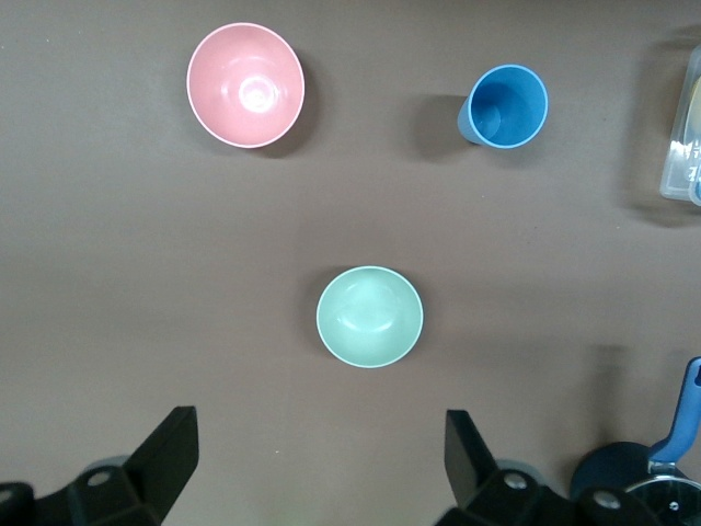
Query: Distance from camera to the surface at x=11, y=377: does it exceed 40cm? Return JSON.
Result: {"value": true}
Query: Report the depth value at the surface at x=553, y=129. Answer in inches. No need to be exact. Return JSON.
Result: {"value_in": 21}
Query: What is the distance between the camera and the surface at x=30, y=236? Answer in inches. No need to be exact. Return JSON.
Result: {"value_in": 22}
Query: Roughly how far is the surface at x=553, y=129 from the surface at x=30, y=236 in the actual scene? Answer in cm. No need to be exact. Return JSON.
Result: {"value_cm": 71}
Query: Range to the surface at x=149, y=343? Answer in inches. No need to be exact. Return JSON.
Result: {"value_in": 24}
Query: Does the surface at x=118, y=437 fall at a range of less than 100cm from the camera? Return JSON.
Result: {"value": true}
